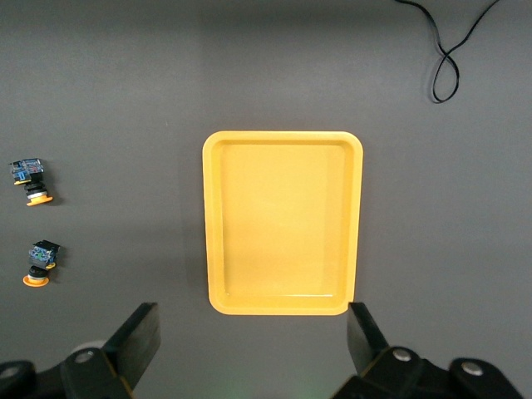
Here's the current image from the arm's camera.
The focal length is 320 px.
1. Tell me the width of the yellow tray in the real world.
Around 268 mm, I'd say.
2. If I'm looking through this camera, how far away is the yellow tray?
Approximately 583 mm.
